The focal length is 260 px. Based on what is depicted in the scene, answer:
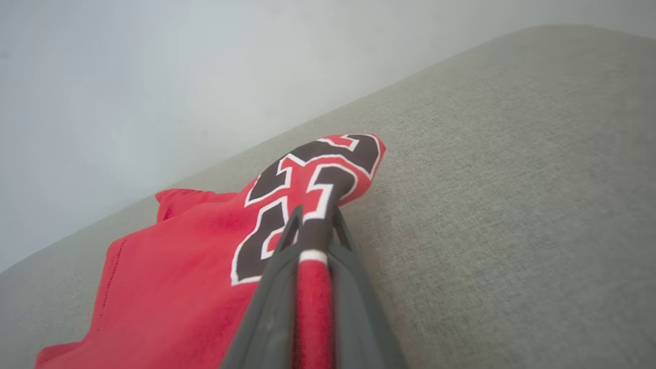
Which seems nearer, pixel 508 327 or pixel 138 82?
pixel 508 327

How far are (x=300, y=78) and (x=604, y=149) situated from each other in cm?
38.5

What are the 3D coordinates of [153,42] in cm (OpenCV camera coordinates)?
(-25.9, -21.0, 36.9)

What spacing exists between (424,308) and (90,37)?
528mm

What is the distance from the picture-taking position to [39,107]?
404mm

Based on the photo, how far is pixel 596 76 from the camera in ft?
0.709

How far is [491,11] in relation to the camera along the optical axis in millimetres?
390

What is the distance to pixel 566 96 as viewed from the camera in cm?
21.1

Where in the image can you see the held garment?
(315, 290)

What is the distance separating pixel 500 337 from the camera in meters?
0.114

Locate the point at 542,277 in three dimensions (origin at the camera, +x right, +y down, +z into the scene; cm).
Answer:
(10.5, 4.6, 12.5)

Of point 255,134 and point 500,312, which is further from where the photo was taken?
point 255,134

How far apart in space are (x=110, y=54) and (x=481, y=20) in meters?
0.572

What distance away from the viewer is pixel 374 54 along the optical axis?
0.420 metres

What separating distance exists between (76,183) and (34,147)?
101 mm

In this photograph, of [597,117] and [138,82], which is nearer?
[597,117]

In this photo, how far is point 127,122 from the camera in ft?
1.466

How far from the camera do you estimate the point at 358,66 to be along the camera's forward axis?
1.409ft
